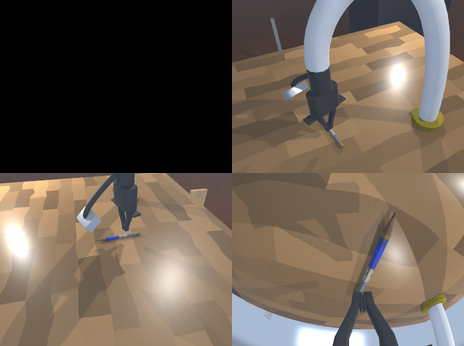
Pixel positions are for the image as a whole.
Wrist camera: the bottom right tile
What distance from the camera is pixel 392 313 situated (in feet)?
0.874

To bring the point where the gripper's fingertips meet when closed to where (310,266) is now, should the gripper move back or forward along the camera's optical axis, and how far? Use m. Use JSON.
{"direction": "forward", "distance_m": 0.020}

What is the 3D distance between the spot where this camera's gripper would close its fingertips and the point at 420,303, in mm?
234

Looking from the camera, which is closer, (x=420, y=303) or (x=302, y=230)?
(x=302, y=230)

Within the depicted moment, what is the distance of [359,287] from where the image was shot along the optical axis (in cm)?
15.8

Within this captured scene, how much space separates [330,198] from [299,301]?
0.714ft

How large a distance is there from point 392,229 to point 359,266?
0.203 ft

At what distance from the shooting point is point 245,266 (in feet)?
0.468

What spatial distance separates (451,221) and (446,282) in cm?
17.3

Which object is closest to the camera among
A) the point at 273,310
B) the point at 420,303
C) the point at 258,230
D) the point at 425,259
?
the point at 258,230

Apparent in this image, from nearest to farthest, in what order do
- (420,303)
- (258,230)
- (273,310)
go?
1. (258,230)
2. (420,303)
3. (273,310)

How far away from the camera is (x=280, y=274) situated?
15.2 centimetres

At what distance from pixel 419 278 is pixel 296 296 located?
9.42 inches

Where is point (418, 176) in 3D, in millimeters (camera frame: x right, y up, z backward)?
(64, 76, -62)

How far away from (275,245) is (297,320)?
1.152ft

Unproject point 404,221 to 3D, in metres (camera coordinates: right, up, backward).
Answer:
(0.057, 0.039, -0.095)

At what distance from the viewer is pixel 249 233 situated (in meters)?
0.100

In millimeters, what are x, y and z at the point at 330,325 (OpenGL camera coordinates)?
(-69, -255, -354)

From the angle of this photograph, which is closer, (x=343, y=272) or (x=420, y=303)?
(x=343, y=272)

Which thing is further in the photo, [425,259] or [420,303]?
[420,303]

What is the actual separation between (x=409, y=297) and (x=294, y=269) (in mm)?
235

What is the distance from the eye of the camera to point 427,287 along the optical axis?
0.596 feet

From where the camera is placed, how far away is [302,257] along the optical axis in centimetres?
12.8

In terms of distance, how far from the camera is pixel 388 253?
0.123m

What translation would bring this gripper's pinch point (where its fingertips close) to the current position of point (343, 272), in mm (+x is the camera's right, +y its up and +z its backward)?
(-23, 23, -27)

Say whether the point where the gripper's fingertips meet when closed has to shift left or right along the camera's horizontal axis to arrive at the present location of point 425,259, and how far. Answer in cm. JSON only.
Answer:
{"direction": "right", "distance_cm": 9.6}

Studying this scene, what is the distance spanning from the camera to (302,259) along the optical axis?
0.129 meters
